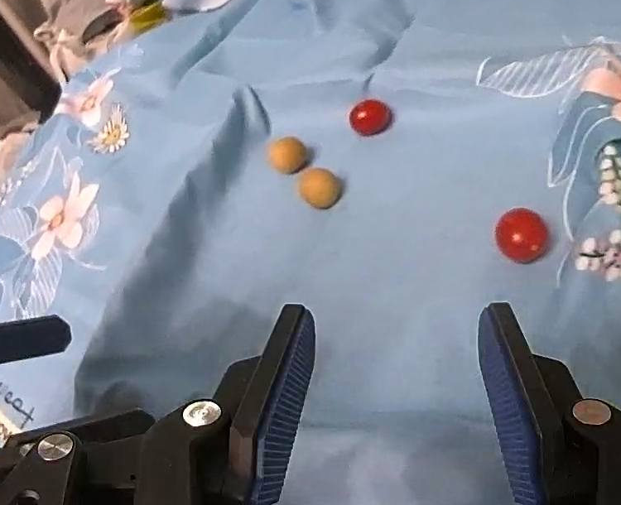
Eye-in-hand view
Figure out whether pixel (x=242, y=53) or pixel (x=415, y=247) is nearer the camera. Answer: The closer one is pixel (x=415, y=247).
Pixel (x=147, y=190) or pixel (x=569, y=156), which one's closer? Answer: Pixel (x=569, y=156) is closer.
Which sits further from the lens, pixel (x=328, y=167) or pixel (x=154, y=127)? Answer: Pixel (x=154, y=127) is further away.
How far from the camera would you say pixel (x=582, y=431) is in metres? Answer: Estimated at 0.069 m.
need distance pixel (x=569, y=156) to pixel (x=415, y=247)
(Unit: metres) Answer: Approximately 0.113 m.
